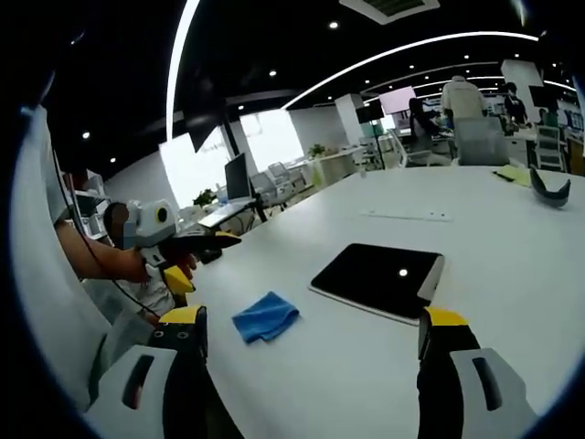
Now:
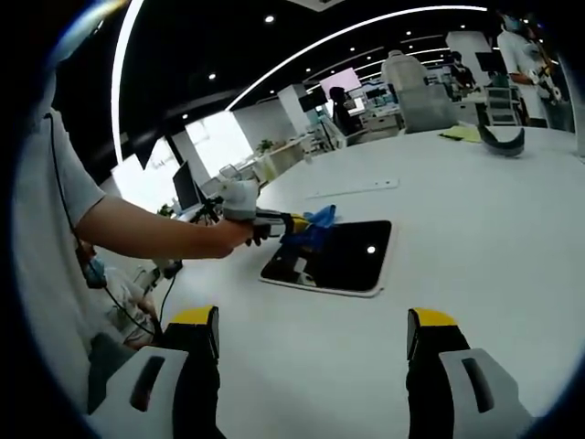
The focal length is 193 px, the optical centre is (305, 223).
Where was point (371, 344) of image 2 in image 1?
[406, 367]
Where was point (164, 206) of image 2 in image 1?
[208, 190]
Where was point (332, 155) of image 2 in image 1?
[385, 174]
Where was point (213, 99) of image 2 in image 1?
[271, 95]
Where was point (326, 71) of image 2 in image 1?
[384, 86]
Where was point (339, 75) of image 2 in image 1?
[398, 92]
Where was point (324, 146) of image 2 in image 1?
[374, 161]
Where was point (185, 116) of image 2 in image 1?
[240, 107]
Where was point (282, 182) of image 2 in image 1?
[335, 192]
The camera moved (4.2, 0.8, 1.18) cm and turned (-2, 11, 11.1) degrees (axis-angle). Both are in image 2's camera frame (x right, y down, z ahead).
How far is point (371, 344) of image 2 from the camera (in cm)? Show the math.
Match in image 1: (406, 367)
Lens distortion: too large to triangulate
Estimated depth ≈ 16.7 cm
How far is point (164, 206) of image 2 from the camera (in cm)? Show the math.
Match in image 1: (208, 190)
Lens distortion: too large to triangulate
Estimated depth ≈ 244.8 cm
